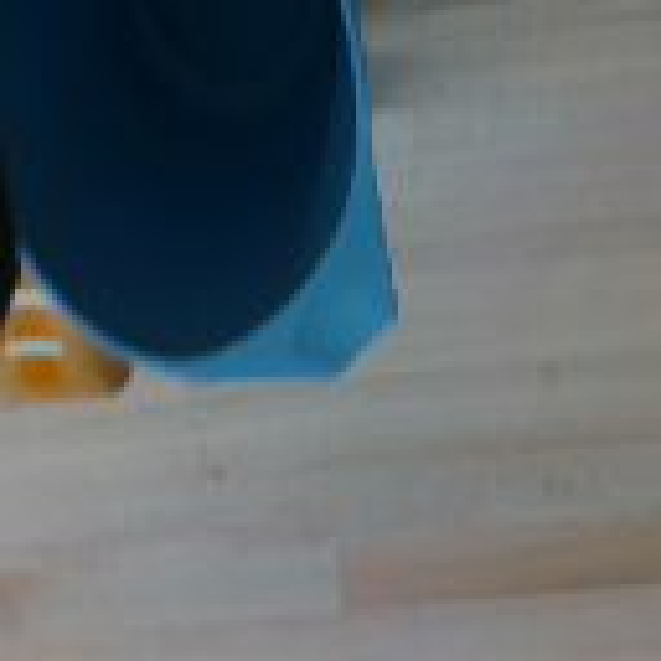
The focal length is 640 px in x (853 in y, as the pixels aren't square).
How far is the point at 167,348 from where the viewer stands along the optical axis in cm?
13.7

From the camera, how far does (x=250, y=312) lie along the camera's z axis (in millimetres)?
143

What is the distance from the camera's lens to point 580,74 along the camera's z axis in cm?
21.7

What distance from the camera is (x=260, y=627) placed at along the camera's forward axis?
0.329m

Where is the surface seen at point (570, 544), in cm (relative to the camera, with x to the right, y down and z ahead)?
(11.4, 7.7, 30.6)

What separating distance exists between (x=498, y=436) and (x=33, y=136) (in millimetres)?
205

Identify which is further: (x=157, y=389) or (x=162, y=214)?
(x=157, y=389)

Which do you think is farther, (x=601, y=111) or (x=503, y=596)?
(x=503, y=596)

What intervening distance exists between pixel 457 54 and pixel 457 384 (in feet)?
0.336

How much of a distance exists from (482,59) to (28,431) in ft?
0.711

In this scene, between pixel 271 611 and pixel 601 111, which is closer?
pixel 601 111

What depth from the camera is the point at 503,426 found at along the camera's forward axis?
0.277m

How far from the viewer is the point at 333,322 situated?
0.497 feet

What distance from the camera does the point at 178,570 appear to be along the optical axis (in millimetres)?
312

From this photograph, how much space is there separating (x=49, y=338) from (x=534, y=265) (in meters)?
0.180

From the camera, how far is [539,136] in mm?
225

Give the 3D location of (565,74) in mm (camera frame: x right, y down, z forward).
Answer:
(79, -64, 217)
